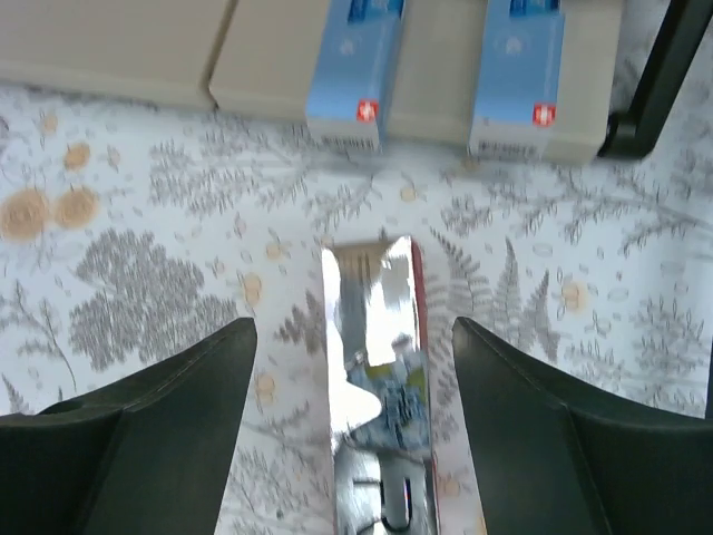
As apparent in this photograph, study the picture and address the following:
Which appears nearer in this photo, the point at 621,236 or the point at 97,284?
the point at 621,236

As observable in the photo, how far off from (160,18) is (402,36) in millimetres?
161

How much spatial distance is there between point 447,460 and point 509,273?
106 mm

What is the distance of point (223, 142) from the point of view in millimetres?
288

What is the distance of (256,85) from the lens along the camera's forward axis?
261mm

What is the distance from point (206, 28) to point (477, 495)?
318 millimetres

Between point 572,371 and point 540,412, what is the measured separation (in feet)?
0.568

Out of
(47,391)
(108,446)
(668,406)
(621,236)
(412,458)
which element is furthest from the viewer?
(47,391)

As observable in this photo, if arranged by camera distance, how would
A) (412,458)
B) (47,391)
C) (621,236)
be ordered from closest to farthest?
(412,458), (621,236), (47,391)

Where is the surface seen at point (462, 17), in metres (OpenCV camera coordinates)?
(0.062, -0.148, 0.252)

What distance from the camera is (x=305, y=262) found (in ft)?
0.862

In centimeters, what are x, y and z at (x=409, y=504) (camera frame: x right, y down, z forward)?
(2.3, 10.1, 19.0)

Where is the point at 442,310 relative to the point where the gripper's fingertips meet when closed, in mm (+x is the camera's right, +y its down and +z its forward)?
(49, 2, 96)

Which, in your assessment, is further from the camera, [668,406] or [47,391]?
[47,391]

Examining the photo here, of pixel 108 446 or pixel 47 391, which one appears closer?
pixel 108 446

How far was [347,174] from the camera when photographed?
0.270m

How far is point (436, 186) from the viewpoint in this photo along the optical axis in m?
0.260

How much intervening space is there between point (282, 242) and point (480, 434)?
0.181m

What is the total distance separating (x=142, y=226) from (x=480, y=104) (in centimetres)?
22.0

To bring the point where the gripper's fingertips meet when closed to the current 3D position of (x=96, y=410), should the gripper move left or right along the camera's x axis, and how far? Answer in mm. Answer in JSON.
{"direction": "left", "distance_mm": 42}

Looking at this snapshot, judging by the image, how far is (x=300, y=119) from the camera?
262 millimetres

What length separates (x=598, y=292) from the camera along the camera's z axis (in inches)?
9.25

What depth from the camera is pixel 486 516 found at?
0.369 ft

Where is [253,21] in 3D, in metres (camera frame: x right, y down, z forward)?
(-0.065, -0.157, 0.273)

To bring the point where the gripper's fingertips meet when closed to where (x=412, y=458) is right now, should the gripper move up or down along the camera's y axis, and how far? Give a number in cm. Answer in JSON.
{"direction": "down", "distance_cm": 6.4}

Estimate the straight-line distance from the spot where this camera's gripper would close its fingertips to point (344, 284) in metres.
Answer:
0.067

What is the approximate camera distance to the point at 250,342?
14.9 cm
